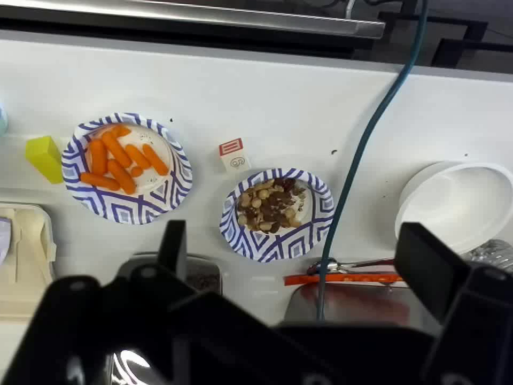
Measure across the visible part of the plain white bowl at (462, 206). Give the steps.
Physical size ~ 14.7 cm
Edge pixels: (402, 191), (511, 217)
Apparent size = sqrt((511 - 402)**2 + (217 - 191)**2) = 112 px
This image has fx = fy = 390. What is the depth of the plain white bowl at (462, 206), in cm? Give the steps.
Depth = focal length * physical size / apparent size = 390 * 14.7 / 112 = 51.2 cm
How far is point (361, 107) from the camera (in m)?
0.467
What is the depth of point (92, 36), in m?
0.440
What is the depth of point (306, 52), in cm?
47.3
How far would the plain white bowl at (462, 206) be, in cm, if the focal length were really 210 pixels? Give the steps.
Depth = focal length * physical size / apparent size = 210 * 14.7 / 112 = 27.6 cm
